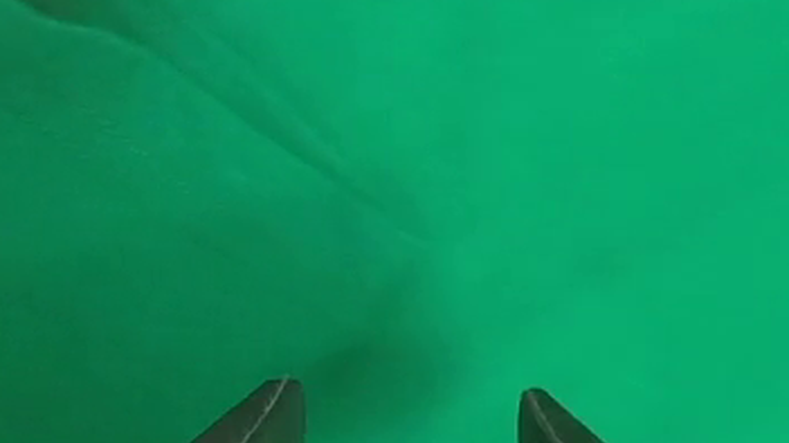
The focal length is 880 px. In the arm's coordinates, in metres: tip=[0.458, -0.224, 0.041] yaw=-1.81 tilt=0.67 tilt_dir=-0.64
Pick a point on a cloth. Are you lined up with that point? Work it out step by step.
Cloth: pixel (691, 93)
Spot straight below the gripper: (369, 360)
Offset right in the picture ~ 0.065 m
Offset up in the picture ~ 0.051 m
Picture right, in the arm's axes = (cos(yaw), sin(yaw)) = (cos(-1.81), sin(-1.81)) = (-0.237, -0.972)
Picture up, in the arm's axes = (-sin(yaw), cos(yaw)) = (0.972, -0.237)
Move = offset right * picture right + offset up * picture up = 0.065 * (-0.237, -0.972) + 0.051 * (0.972, -0.237) = (0.034, -0.075) m
New position = tip + move = (0.458, -0.224) + (0.034, -0.075) = (0.492, -0.299) m
Length of the move = sqrt(0.034**2 + (-0.075)**2) = 0.082 m
Lined up (within 0.02 m)? 0.082 >= 0.02, so no
